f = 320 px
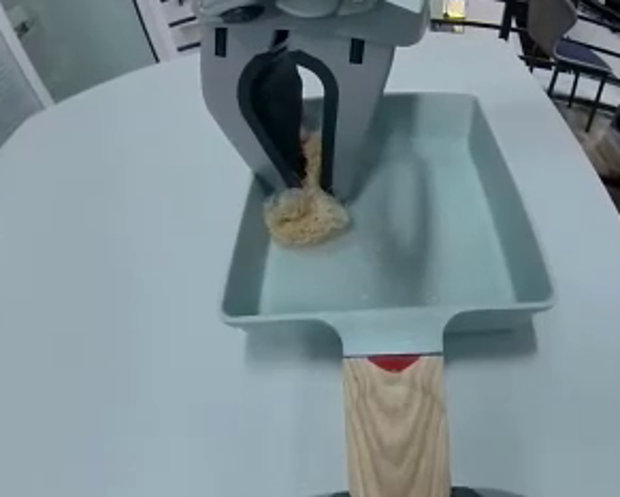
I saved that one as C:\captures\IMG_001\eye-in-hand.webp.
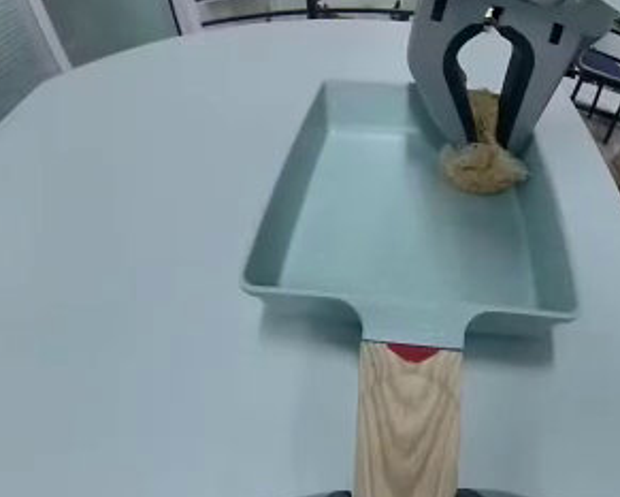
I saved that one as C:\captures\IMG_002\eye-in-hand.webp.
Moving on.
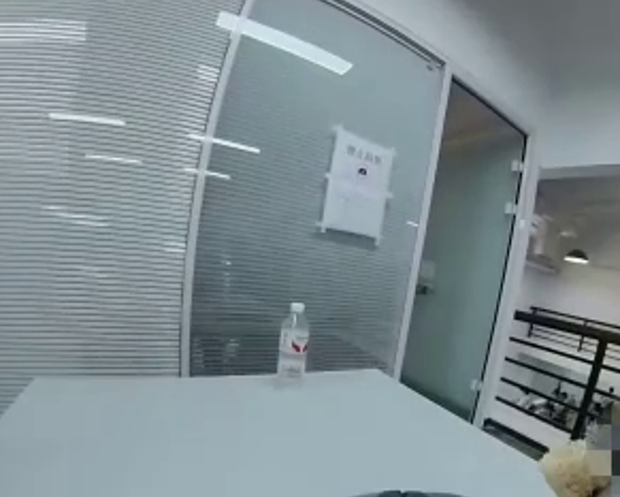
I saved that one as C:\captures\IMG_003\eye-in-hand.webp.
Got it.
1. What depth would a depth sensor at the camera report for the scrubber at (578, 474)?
Estimated at 101 mm.
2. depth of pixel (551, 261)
2593 mm.
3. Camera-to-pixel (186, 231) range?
1157 mm from the camera.
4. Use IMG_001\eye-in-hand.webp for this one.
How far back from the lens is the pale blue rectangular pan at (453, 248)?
About 184 mm.
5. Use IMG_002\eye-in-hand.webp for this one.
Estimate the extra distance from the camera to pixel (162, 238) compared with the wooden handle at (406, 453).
Looks like 140 mm.
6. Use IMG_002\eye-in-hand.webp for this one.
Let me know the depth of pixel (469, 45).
Estimated at 378 mm.
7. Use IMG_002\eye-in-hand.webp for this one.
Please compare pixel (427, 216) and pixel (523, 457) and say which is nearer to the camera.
It's pixel (523, 457).
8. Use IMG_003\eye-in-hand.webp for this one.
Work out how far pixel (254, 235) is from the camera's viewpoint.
That's 1255 mm.
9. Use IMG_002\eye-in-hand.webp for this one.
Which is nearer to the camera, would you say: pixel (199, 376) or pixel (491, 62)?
Pixel (199, 376) is closer.
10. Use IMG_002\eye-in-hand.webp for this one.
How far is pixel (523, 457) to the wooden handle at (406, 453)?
Around 74 mm.
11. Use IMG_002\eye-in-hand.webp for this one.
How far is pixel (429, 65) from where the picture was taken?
The depth is 183 mm.
